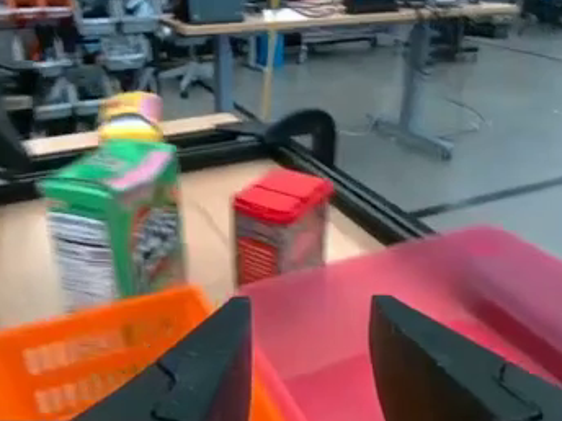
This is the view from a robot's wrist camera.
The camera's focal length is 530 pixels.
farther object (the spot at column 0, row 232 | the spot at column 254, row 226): spot at column 0, row 232
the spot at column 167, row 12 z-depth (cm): 203.5
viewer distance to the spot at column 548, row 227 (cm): 218.8
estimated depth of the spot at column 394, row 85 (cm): 402.4
